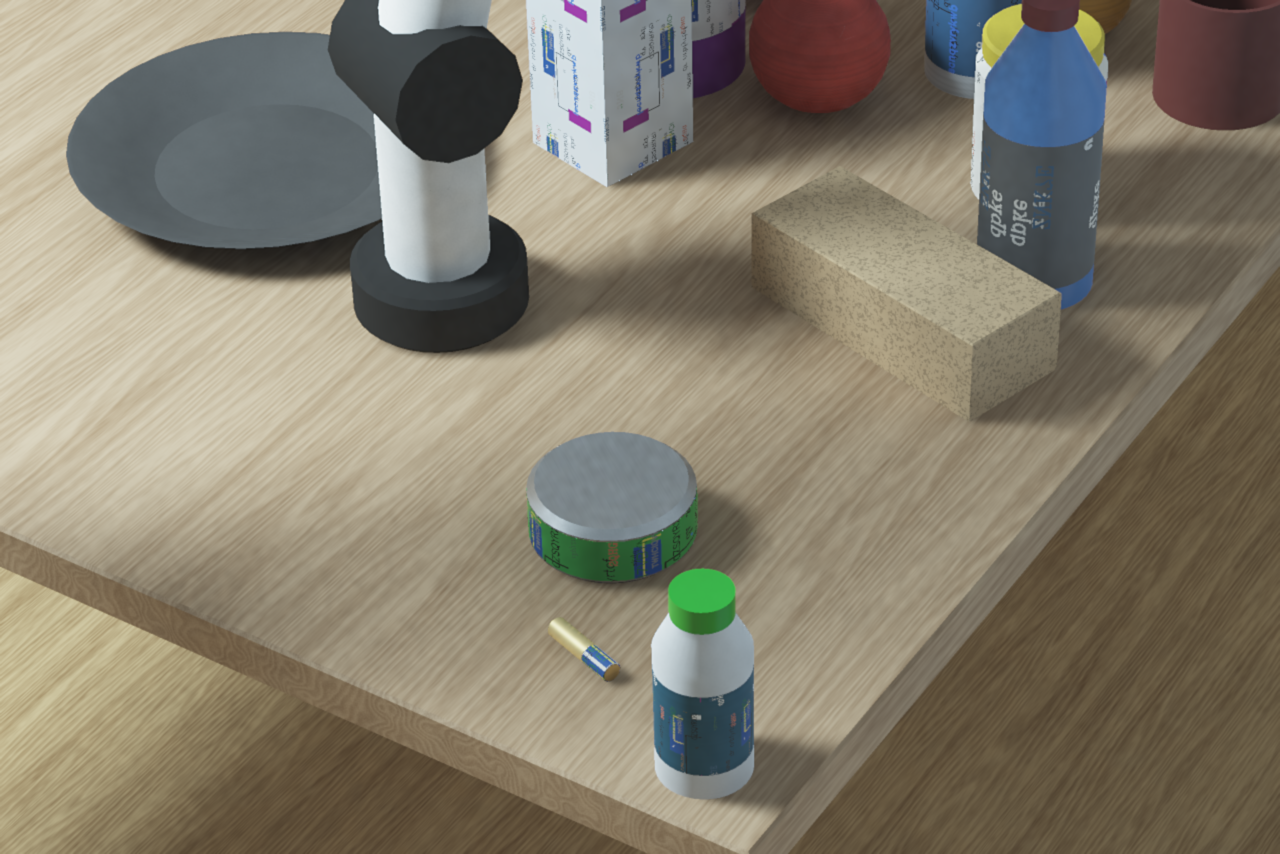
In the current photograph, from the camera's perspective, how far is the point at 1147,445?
2.725 meters

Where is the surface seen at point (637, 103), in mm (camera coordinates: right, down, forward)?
(-1, -184, 1945)

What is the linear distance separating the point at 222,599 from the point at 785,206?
389mm

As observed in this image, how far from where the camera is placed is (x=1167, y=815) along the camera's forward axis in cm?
239.7

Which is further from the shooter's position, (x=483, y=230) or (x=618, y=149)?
(x=618, y=149)

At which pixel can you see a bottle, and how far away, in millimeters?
(703, 689), 1524 millimeters

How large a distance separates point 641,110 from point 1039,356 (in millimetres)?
296

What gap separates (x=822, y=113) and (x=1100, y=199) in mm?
181

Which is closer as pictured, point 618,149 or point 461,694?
point 461,694

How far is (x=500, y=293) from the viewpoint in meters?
1.829

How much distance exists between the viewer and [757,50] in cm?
198.9

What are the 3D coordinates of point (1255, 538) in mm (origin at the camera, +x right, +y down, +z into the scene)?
(475, 86, 2632)

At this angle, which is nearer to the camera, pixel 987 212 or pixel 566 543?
pixel 566 543

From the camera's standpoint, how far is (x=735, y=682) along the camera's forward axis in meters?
1.528

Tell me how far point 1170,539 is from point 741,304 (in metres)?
0.856

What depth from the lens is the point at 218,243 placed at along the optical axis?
74.21 inches

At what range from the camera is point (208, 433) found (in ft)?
5.870

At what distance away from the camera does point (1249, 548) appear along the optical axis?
8.605 feet
